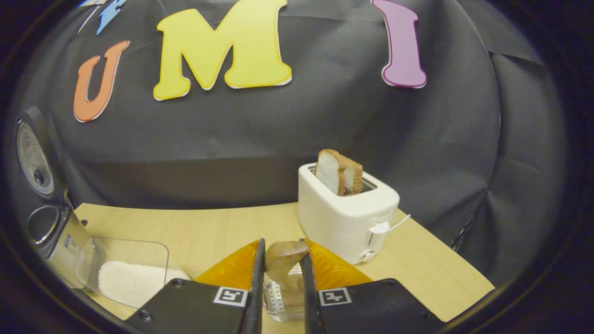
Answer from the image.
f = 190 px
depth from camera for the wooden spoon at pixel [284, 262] Close to 10.8 cm.
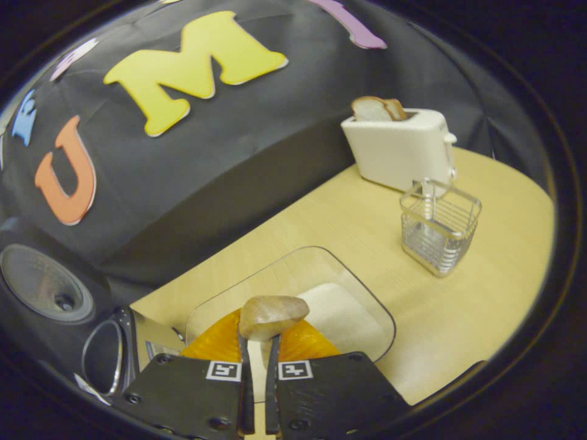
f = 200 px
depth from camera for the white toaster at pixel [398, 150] Close to 32.2 cm.
